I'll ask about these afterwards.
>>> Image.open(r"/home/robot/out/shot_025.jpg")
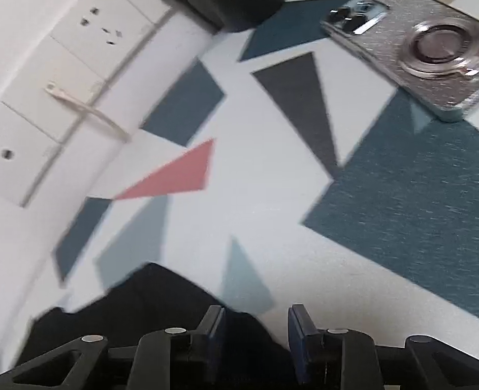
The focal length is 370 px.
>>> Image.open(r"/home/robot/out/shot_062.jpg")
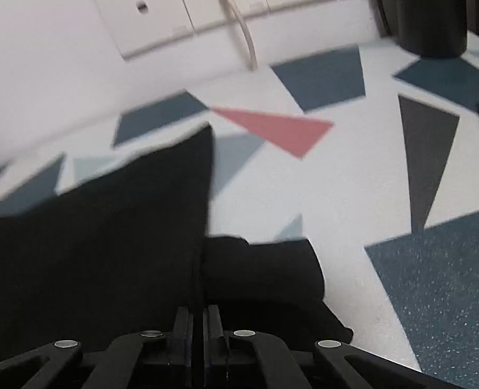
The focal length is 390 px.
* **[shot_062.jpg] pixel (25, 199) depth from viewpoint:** 14.7 inches
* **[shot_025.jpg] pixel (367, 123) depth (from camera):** 9.0 inches
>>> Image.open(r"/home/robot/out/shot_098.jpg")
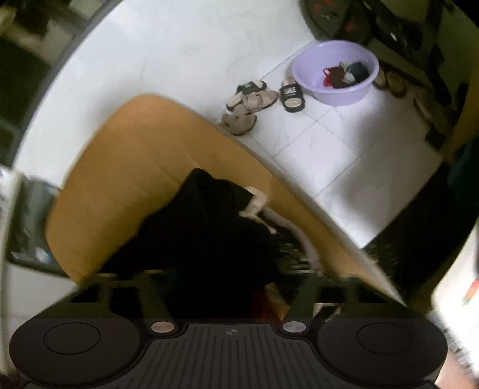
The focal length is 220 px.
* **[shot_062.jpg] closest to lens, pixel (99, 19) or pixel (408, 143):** Pixel (408, 143)
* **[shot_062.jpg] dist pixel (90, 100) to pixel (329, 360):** 17.0 inches
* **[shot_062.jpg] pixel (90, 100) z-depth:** 17.2 inches
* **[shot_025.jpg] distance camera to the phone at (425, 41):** 8.5 inches
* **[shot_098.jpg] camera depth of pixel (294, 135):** 39.8 inches
